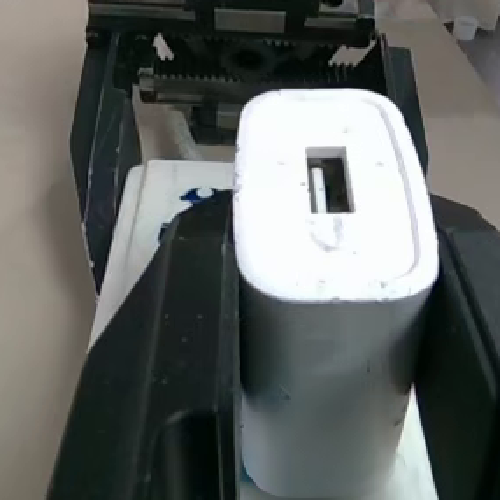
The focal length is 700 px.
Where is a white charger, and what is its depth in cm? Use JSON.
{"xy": [332, 211], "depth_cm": 8.5}
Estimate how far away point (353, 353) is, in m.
0.076
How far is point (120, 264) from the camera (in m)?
0.132
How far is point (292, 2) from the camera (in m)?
0.169
